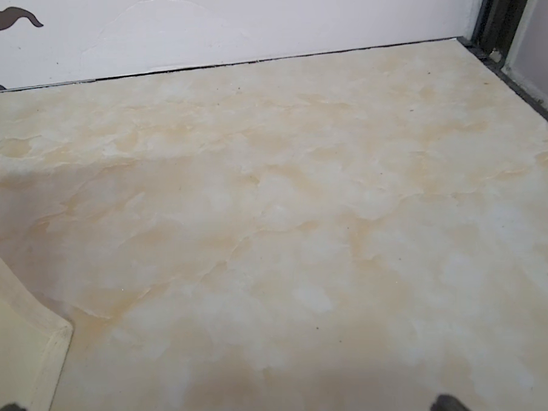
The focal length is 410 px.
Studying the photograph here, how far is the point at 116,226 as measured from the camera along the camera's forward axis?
27.2 cm

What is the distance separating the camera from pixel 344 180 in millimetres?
302

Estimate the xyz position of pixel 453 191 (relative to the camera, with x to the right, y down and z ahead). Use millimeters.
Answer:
(120, -10, 293)

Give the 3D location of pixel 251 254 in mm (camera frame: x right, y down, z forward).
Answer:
(-15, 28, 253)

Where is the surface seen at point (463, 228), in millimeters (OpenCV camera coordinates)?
(116, 13, 269)

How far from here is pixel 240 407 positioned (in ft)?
0.62

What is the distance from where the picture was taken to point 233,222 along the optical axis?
27.3 cm

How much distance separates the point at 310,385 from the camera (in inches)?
7.82

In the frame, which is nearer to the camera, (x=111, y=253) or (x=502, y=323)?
(x=502, y=323)

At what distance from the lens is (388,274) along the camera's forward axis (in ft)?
0.80

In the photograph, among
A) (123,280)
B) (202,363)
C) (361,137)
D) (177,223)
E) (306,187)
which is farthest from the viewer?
(361,137)

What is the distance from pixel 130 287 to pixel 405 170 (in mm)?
206

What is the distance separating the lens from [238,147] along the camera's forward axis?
335mm

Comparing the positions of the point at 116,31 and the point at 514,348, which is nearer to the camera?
the point at 514,348

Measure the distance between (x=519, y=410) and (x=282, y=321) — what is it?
0.357 ft

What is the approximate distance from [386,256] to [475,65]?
264mm

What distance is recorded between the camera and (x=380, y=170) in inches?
12.22

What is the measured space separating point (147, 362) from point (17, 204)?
0.17 metres

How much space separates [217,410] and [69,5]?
1.361 feet

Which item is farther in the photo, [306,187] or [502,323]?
[306,187]

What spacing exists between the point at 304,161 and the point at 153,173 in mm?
119

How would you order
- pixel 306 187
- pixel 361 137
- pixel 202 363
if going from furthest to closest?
pixel 361 137 → pixel 306 187 → pixel 202 363

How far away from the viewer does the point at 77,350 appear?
20.8 centimetres
